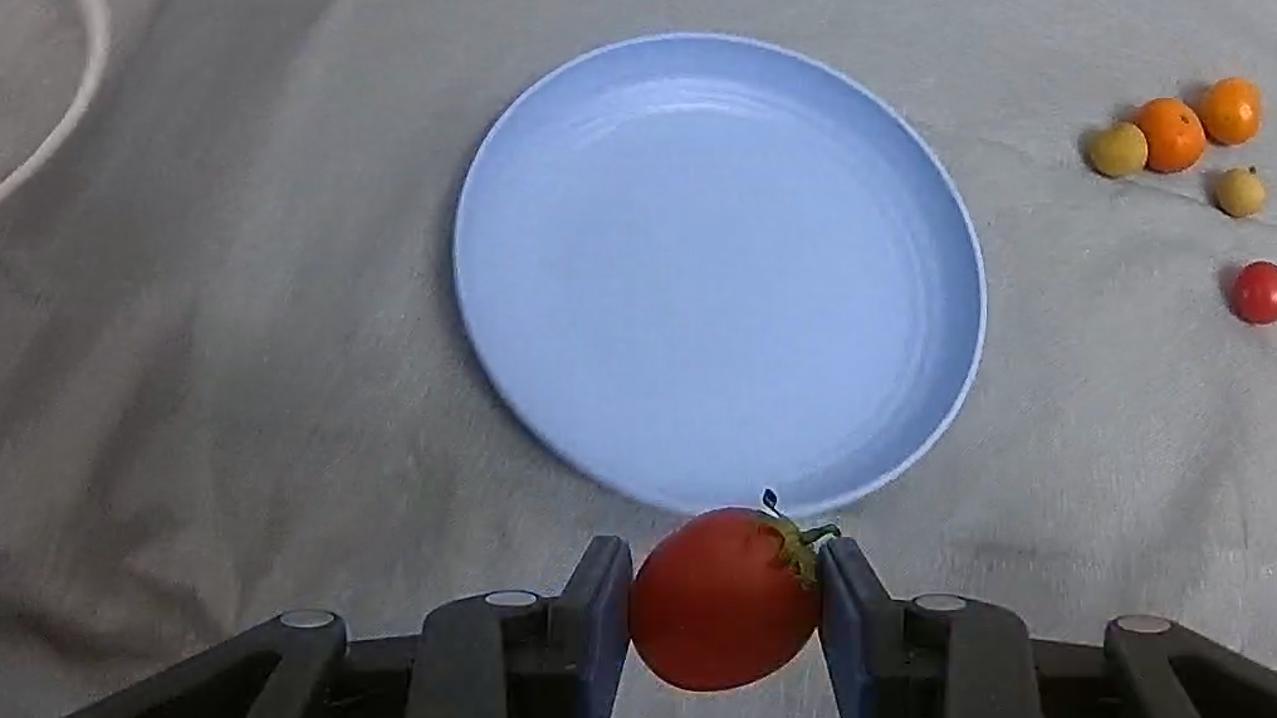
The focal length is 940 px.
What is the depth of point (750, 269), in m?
0.350
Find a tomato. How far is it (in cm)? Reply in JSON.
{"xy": [722, 618], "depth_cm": 13.9}
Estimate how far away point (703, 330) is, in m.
0.336
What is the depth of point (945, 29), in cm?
43.5
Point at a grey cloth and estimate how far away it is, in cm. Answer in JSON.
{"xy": [254, 248], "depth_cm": 31.2}
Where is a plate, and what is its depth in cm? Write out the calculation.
Pixel: (556, 147)
Edge pixels: (451, 269), (985, 280)
Size in the image = √((985 - 451)² + (280 - 269)²) = 534 px
Actual size ≈ 19.6 cm
Depth = focal length · actual size / size in the image = 940 · 19.6 / 534 = 34.5 cm
